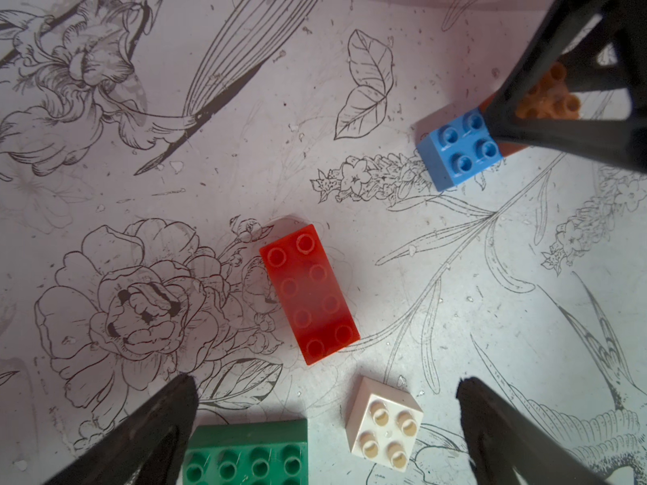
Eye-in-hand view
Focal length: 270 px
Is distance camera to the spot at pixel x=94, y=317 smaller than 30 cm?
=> Yes.
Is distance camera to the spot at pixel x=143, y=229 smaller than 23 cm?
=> Yes.
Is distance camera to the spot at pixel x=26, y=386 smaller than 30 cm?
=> Yes.
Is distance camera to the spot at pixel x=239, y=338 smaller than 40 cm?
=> Yes.
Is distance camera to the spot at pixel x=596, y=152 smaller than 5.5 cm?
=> No.
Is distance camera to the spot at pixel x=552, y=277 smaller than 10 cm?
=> No.
